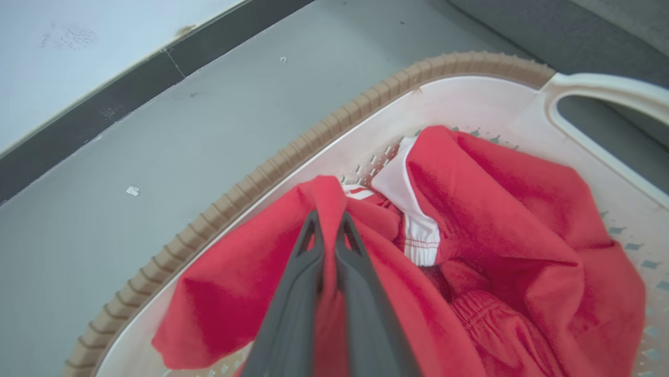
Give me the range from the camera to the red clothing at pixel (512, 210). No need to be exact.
The camera's distance to the red clothing at pixel (512, 210) comes out to 0.13 m.
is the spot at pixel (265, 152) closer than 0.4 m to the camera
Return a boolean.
True
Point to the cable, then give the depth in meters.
There isn't a cable in this view.
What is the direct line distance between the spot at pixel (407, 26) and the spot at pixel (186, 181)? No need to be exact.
In the real scene, the spot at pixel (407, 26) and the spot at pixel (186, 181) are separated by 0.36 m, point to point.
